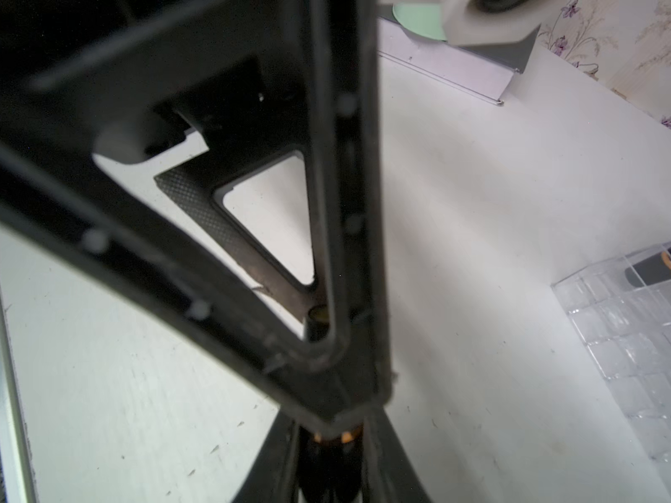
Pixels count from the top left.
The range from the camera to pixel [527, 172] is twelve inches.
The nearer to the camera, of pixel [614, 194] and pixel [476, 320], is pixel [476, 320].
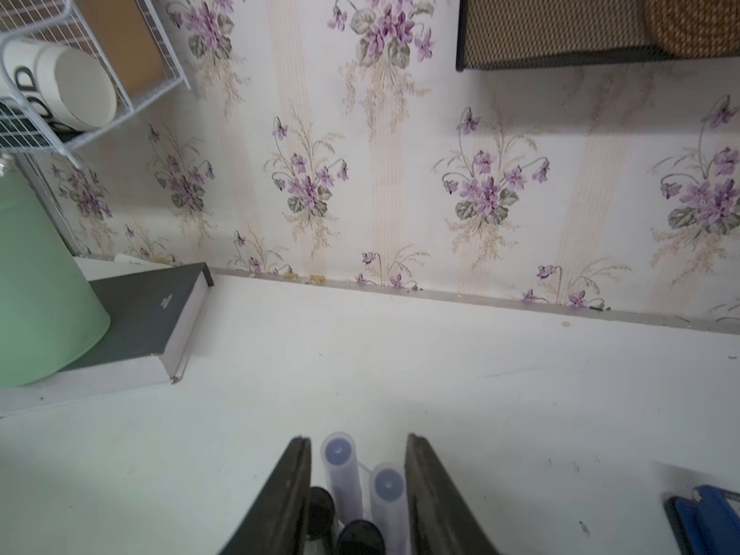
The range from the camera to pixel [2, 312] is nine inches.
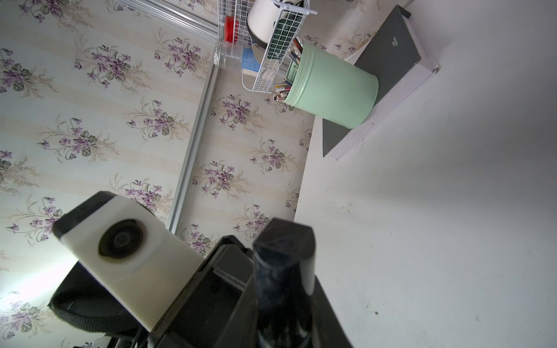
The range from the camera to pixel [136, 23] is twenty-five inches.
